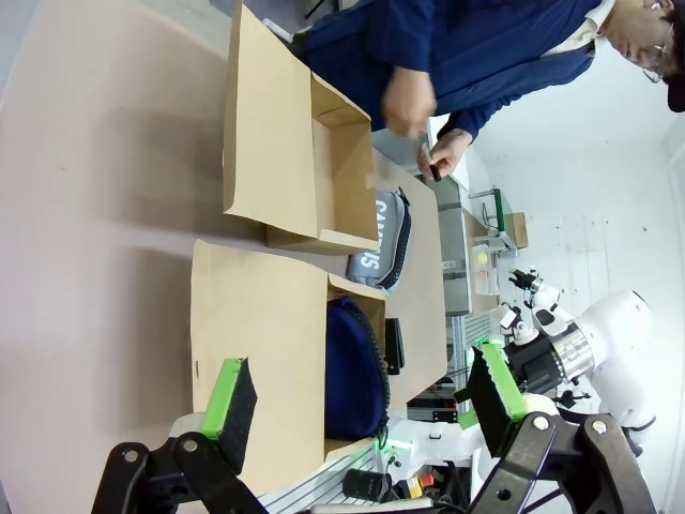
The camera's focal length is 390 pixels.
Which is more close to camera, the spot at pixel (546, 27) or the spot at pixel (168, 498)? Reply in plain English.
I'd say the spot at pixel (168, 498).

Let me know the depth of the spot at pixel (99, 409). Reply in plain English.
Depth: 0.290 m.

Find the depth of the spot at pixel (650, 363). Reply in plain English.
2.448 m, roughly.

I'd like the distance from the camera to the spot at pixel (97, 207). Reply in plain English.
Around 0.314 m.

